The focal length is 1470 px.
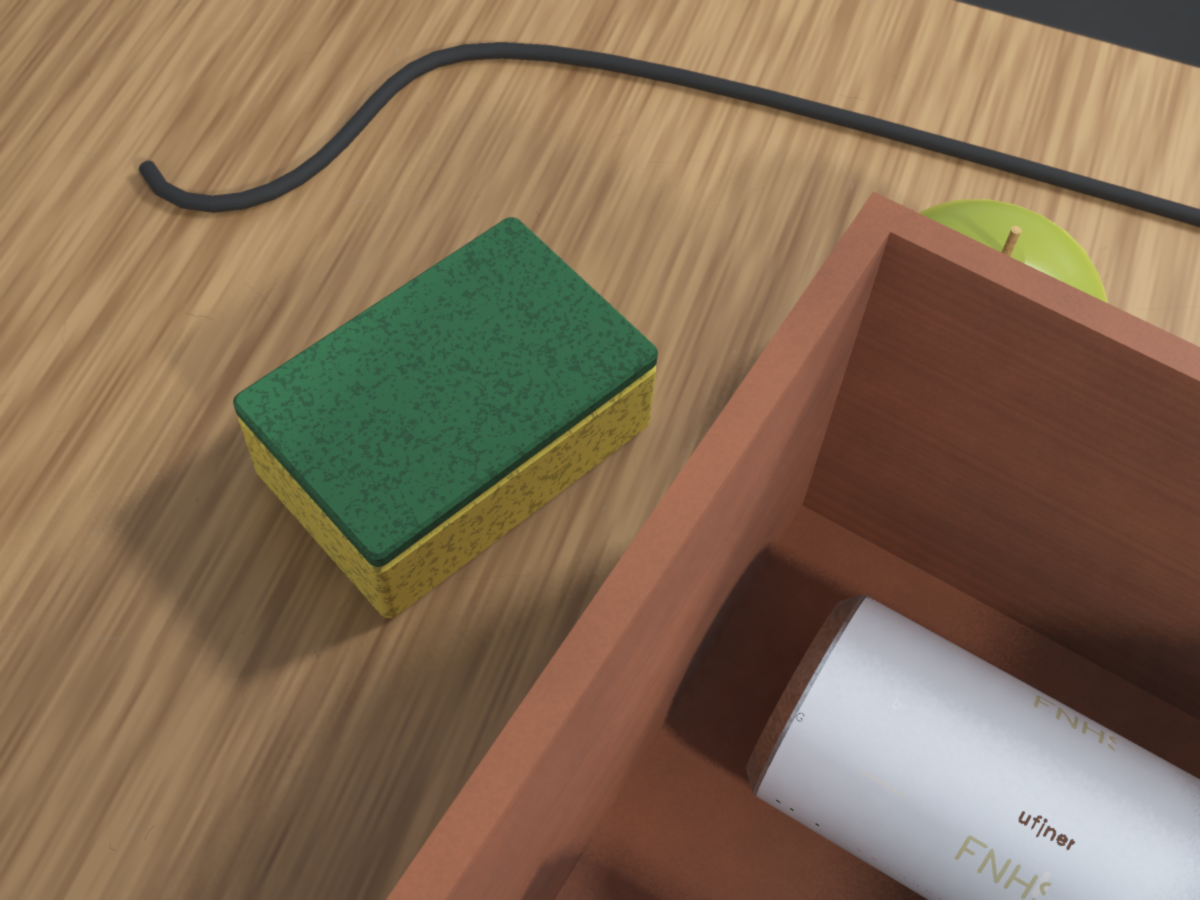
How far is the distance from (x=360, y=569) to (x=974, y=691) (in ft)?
0.493

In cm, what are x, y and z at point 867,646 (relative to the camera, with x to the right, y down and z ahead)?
(5.9, 4.3, 32.2)

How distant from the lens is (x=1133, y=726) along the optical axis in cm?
37.0

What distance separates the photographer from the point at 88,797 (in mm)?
355

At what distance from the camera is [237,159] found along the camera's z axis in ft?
1.504

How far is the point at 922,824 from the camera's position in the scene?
311 mm

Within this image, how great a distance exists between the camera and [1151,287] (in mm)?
445

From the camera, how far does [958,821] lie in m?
0.309

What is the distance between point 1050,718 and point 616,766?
0.311ft

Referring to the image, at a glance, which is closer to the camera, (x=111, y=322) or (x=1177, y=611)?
(x=1177, y=611)

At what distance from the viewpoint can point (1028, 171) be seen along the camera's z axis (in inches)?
18.18

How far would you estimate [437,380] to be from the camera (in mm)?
375

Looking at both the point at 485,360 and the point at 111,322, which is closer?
the point at 485,360

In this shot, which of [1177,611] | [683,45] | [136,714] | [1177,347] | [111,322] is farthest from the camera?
[683,45]

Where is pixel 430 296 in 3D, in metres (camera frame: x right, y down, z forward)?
(-0.045, -0.041, 0.389)

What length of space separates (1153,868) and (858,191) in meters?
0.233

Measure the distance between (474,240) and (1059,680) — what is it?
192 millimetres

